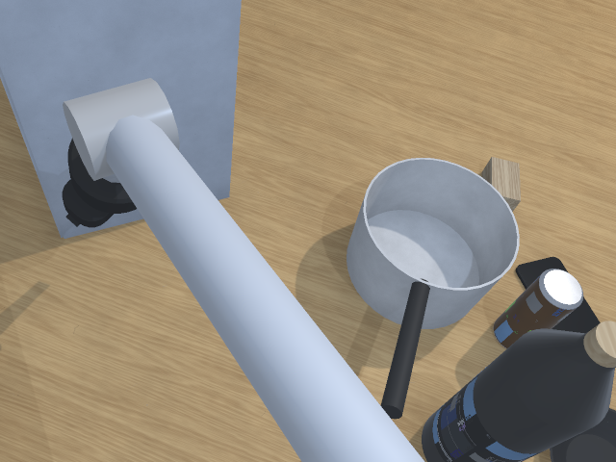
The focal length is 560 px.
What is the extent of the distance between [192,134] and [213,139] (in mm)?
30

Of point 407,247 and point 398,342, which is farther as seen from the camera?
point 407,247

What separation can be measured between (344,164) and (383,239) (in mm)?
148

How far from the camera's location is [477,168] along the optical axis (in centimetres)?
92.1

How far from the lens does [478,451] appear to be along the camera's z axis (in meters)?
0.547

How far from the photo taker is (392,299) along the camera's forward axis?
27.66 inches

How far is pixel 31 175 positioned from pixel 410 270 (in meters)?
0.543

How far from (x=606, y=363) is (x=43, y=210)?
2.225 feet

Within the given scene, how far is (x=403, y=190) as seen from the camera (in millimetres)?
803

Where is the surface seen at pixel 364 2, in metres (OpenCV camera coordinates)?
(0.113, -0.460, 1.135)

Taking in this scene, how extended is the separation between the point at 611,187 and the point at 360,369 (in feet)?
1.849

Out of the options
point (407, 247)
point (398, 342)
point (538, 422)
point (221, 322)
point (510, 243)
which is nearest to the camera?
point (221, 322)

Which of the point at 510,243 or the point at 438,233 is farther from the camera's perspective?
the point at 438,233

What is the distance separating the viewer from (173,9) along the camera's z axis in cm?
53.0

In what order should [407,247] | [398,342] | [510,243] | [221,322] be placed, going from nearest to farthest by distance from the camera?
[221,322] → [398,342] → [510,243] → [407,247]

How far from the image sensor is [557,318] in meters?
0.655

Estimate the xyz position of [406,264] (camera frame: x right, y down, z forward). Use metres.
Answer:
(0.138, 0.046, 0.790)

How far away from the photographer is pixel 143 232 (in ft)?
2.492

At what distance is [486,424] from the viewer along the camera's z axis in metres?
0.514

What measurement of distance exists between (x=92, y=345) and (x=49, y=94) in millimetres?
290

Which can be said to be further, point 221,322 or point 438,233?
point 438,233

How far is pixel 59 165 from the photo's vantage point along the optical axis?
62.8 cm

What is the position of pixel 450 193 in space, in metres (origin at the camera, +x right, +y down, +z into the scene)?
(0.202, -0.052, 0.797)
